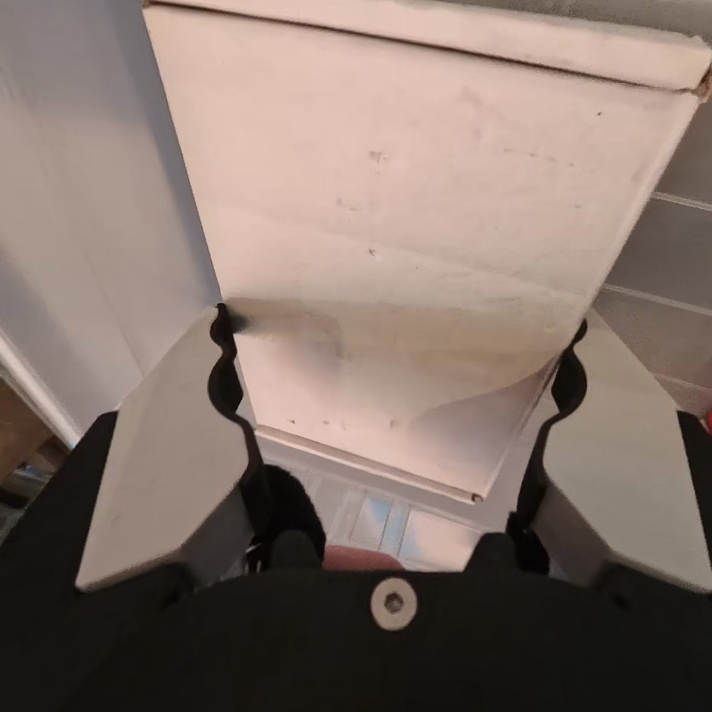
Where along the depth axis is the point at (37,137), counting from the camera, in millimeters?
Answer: 184
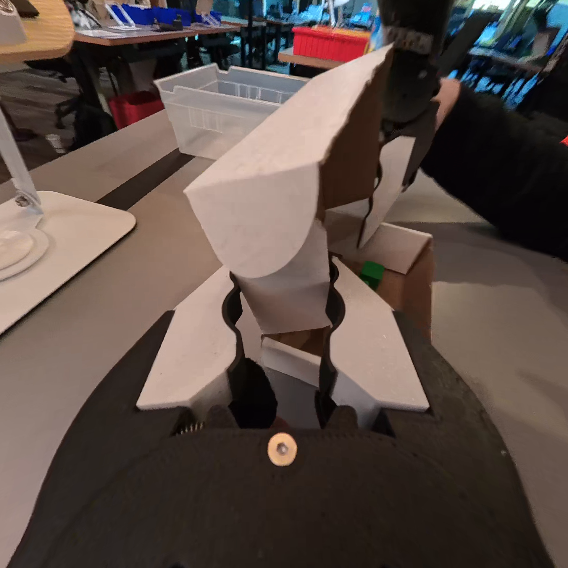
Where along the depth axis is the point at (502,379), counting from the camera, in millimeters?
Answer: 207
